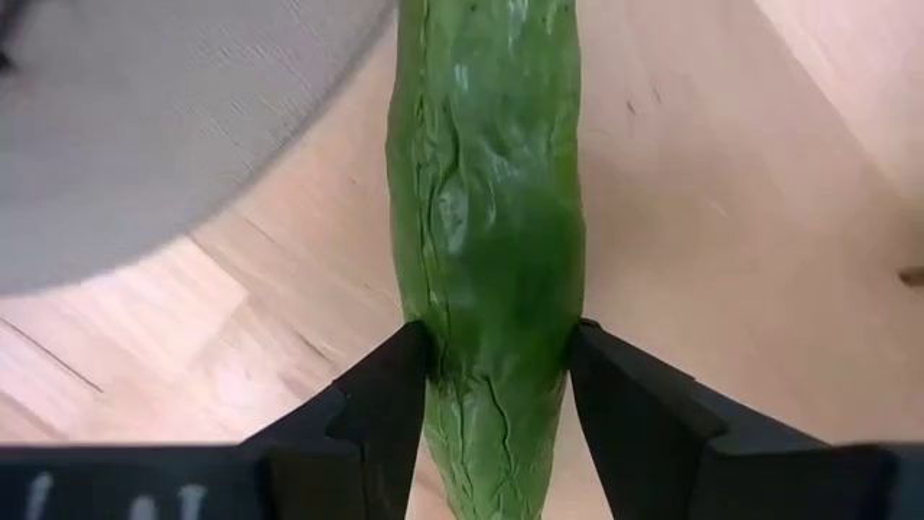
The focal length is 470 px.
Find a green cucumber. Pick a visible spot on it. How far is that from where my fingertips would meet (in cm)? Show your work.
Where the fingertips would meet: at (510, 336), depth ≈ 10.9 cm
Green cucumber: at (491, 217), depth ≈ 8.6 cm
Forward = object depth − fingertip depth = 8.6 − 10.9 = -2.3 cm
Right of the fingertips ≈ -0.6 cm
Down from the fingertips ≈ -2.6 cm
Distance = √(forward² + right² + down²) = √((-2.3)² + (-0.6)² + (-2.6)²) = 3.5 cm
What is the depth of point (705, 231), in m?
0.120
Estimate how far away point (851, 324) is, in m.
0.125
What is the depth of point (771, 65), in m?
0.106
